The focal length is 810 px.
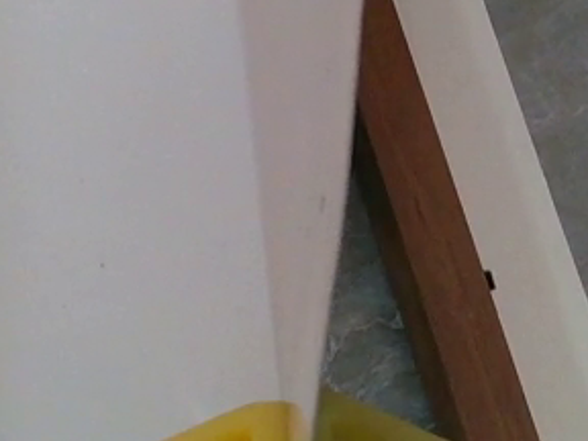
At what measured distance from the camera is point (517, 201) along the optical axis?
0.185 meters

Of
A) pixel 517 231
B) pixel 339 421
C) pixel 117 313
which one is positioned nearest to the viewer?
pixel 339 421

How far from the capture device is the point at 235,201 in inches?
6.60

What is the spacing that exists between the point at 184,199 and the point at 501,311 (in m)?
0.075

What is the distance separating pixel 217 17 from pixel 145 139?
0.031m

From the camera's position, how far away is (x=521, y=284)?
0.603ft

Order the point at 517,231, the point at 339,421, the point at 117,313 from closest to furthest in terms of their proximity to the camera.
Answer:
1. the point at 339,421
2. the point at 117,313
3. the point at 517,231

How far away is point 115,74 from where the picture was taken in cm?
16.5

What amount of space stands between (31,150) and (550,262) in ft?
0.384

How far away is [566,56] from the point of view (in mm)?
191

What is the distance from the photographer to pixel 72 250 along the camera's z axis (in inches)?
6.36

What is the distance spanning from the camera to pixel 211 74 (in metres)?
0.169

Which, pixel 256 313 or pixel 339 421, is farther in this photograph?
pixel 256 313

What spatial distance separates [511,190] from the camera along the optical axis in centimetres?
18.5

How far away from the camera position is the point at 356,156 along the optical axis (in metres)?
0.175

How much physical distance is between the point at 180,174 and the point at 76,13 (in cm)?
4.1

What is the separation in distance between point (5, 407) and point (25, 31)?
75 millimetres

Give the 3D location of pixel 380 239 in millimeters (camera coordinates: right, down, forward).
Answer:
(19, 4, 175)

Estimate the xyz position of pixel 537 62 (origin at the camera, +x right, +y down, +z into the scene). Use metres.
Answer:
(0.058, -0.038, 0.189)

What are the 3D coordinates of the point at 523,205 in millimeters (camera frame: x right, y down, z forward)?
(53, -4, 186)

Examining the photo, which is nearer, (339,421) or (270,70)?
(339,421)

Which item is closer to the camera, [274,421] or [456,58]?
[274,421]

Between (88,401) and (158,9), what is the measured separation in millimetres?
81
